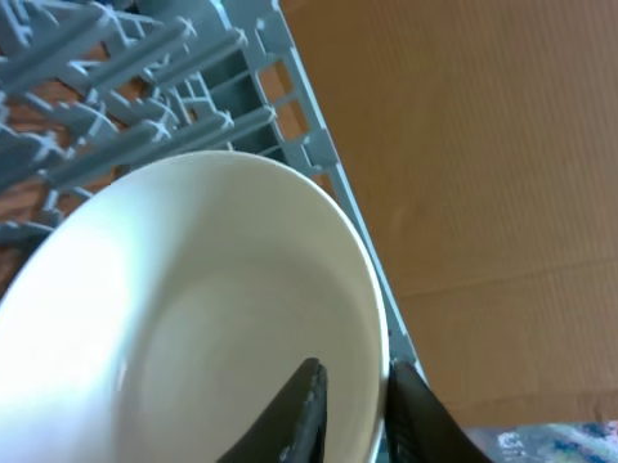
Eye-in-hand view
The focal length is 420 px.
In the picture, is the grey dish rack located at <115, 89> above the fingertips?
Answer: Yes.
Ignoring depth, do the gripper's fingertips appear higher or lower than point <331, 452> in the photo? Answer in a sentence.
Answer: The gripper's fingertips are higher in the photo.
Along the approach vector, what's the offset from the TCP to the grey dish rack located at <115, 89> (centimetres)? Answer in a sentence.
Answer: Along the tool axis, the grey dish rack located at <115, 89> sits beyond the tool tip by 19.3 cm.
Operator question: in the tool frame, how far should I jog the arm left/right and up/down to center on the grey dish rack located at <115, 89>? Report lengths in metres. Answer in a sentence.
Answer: The sideways and vertical offset from the gripper's axis to the grey dish rack located at <115, 89> is 0.147 m to the left and 0.044 m up.
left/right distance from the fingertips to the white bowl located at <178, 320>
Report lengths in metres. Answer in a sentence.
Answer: Lining my fingers up with the white bowl located at <178, 320> takes a sideways move of 0.062 m to the left.
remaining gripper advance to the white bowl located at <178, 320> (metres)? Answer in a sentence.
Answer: For the fingertips to be even with the white bowl located at <178, 320>, the arm must advance 0.048 m.
